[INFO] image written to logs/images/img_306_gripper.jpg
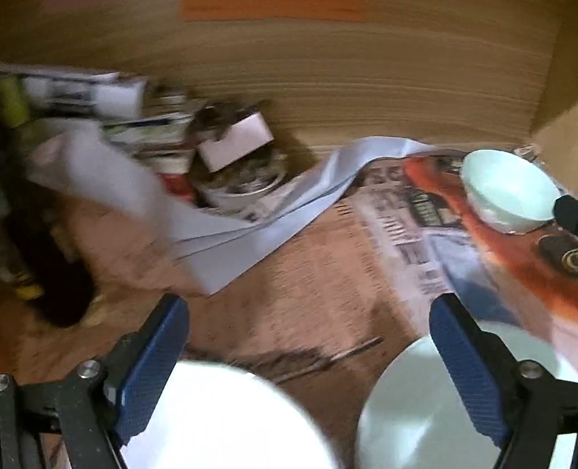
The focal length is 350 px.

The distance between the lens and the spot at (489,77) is 15.6 in.
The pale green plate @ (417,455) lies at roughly 7.3 in from the camera.
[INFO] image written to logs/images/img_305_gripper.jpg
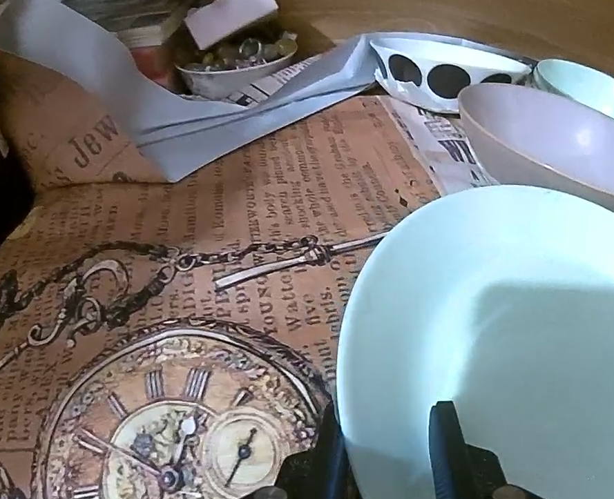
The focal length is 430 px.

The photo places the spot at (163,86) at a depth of 12.3 in.
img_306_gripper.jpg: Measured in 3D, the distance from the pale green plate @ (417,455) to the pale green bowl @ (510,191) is 14.9 in.
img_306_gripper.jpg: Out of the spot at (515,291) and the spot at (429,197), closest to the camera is the spot at (515,291).
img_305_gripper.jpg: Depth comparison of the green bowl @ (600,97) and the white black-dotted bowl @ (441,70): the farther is the green bowl.
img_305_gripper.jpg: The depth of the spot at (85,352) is 6.9 in.
